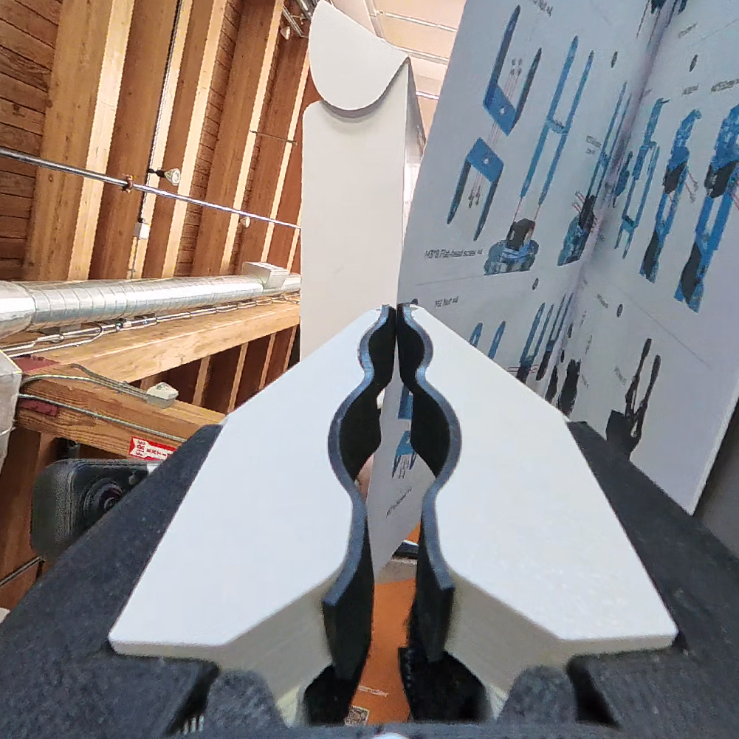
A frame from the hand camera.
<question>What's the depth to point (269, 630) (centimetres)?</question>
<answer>Roughly 6.7cm.</answer>
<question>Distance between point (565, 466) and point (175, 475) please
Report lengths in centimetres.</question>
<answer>Roughly 5.7cm.</answer>
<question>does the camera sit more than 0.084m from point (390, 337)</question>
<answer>Yes</answer>
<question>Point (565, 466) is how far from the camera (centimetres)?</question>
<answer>8.6cm, roughly.</answer>
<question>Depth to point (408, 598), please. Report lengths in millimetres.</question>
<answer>It's 348mm away.</answer>
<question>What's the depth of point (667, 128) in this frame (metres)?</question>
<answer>Maybe 0.168m.</answer>
